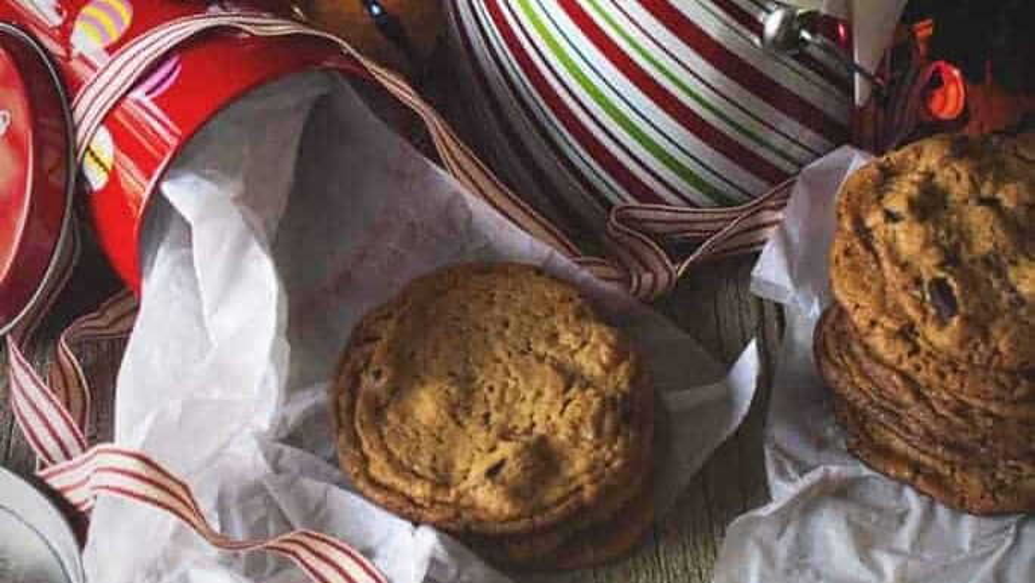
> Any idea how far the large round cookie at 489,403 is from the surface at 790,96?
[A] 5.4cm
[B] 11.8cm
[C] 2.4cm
[B]
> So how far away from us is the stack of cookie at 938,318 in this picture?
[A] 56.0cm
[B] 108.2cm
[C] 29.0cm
[A]
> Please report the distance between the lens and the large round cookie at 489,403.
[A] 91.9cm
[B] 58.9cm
[B]
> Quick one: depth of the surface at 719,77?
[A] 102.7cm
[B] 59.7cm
[B]
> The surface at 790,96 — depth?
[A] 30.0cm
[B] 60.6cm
[B]
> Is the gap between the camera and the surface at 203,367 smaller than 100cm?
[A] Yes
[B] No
[A]
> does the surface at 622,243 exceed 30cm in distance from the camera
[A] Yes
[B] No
[A]
